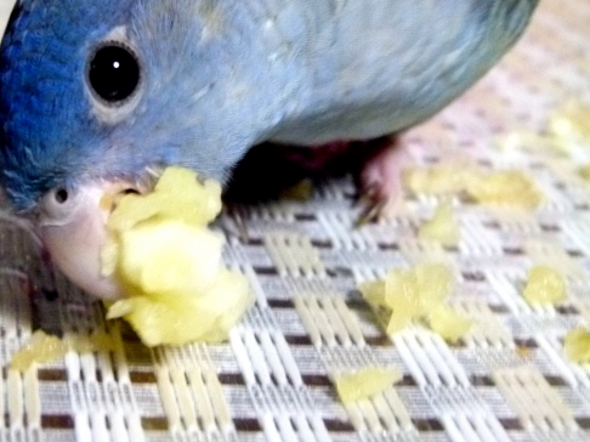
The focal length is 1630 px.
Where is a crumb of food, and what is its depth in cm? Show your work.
Position in the image: (174, 264)
Edge pixels: (159, 179), (191, 341)
Size in the image = √((191 − 159)² + (341 − 179)²) = 165 px
True size ≈ 1.7 cm
Depth = focal length × true size / size in the image = 1630 × 1.7 / 165 = 16.8 cm
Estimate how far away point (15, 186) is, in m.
0.16
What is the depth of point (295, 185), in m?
0.22
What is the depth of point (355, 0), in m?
0.18
